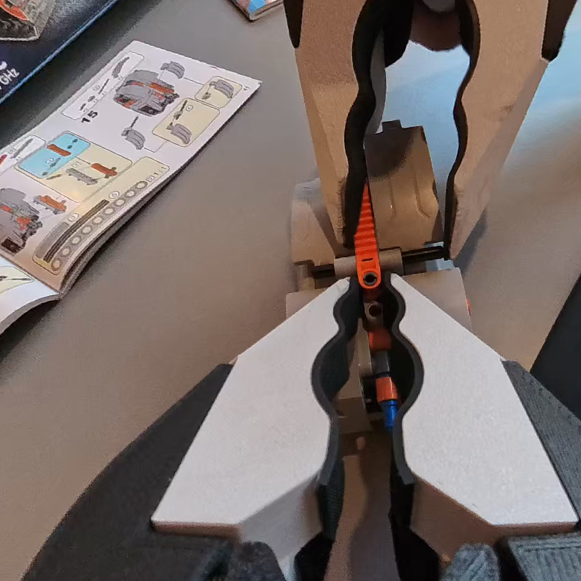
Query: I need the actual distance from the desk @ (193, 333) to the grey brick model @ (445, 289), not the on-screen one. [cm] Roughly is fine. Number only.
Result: 14
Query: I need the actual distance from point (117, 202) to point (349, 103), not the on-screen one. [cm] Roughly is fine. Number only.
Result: 18
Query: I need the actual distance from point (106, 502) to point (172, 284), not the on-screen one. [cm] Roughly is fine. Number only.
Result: 19
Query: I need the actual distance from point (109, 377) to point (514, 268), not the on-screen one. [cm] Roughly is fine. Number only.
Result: 21
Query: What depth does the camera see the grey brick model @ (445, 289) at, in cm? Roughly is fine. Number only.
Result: 14
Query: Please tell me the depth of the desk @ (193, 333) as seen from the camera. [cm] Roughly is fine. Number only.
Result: 23
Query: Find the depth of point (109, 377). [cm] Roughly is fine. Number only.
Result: 24
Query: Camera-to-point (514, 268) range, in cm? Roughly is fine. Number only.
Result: 20
